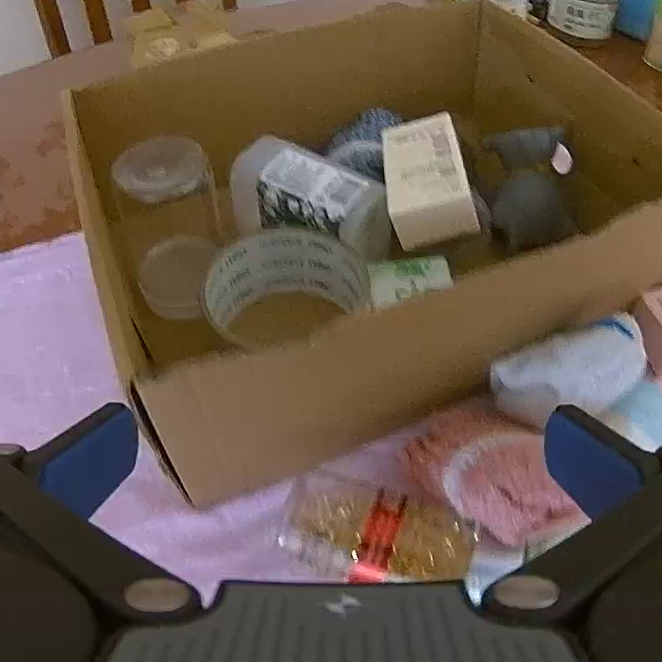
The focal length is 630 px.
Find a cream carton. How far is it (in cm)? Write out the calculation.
Location: (424, 183)
Edge pixels: (387, 193), (465, 171)
Apparent size = √((465 - 387)² + (193 - 171)²) = 81 px
Physical size ≈ 4.1 cm
Depth = focal length × physical size / apparent size = 630 × 4.1 / 81 = 31.9 cm
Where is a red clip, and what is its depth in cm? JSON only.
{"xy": [383, 533], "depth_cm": 21.4}
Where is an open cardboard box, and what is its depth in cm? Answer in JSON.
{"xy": [433, 369], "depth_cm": 25.4}
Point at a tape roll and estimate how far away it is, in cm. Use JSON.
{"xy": [285, 289], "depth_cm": 34.5}
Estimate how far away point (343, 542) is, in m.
0.214
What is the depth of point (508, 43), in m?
0.399
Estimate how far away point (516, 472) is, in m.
0.205
